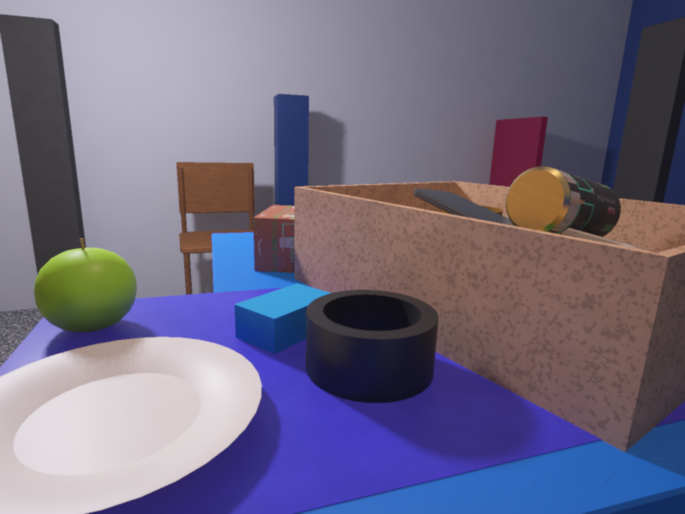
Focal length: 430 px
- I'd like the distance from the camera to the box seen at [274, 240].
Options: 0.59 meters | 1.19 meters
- 0.59 meters
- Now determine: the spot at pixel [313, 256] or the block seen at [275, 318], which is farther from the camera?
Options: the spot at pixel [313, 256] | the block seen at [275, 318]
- the spot at pixel [313, 256]
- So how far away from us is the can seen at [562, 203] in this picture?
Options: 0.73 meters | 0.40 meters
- 0.40 meters
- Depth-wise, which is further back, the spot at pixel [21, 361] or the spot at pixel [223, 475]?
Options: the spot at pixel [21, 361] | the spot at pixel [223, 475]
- the spot at pixel [21, 361]
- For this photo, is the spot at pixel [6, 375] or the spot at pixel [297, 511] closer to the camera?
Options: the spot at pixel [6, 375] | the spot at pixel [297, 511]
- the spot at pixel [297, 511]
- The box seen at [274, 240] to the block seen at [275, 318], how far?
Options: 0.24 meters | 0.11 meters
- 0.24 meters
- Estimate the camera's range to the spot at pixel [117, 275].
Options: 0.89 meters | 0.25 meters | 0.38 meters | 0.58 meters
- 0.38 meters
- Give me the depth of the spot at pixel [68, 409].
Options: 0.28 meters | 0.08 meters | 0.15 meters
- 0.28 meters
